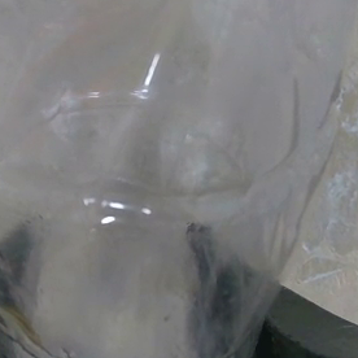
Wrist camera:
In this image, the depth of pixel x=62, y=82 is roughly 222 mm.
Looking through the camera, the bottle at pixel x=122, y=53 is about 222 mm away.
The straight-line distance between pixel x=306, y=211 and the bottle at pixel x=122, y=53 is 109 mm.
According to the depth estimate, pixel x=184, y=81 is 227 mm from the camera.
